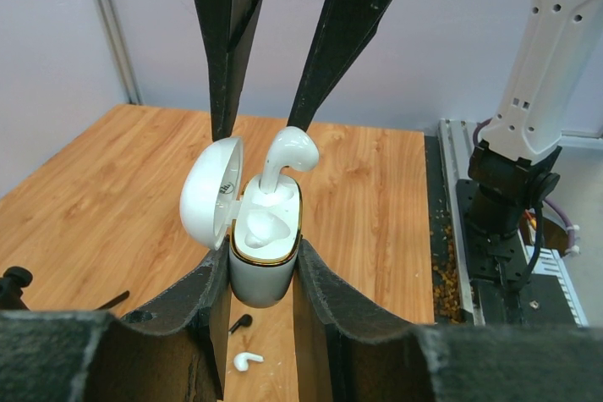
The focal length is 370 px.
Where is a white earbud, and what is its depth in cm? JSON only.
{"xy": [292, 152], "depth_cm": 13.0}
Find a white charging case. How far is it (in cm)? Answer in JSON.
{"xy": [262, 216], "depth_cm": 12.5}
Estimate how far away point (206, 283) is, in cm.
9.7
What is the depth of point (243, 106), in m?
0.861
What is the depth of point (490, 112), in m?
0.723
